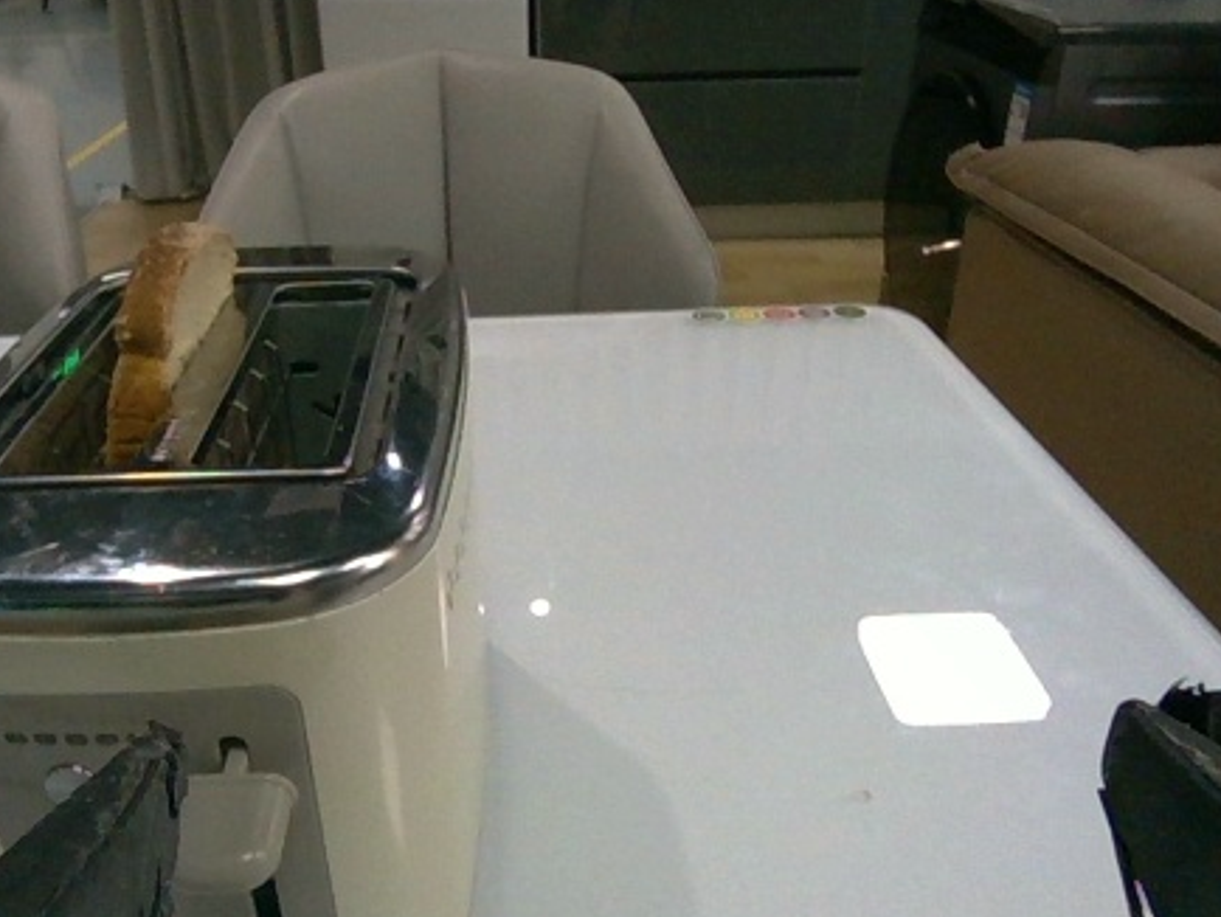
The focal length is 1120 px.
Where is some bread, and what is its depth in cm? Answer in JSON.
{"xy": [167, 327], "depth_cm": 33.4}
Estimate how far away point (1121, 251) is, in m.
1.38
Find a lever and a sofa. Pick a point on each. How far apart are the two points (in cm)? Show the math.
Lever: pixel (240, 817), depth ≈ 25.7 cm
Sofa: pixel (1180, 305), depth ≈ 126.4 cm
Difference in the image plane ≈ 87.3 cm
Depth difference = 126.4 - 25.7 = 100.7 cm
Straight-line distance = √(difference in the image plane² + depth difference²) = √(87.3² + 100.7²) = 133.3 cm
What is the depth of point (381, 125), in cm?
104.1
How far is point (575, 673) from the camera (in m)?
0.52
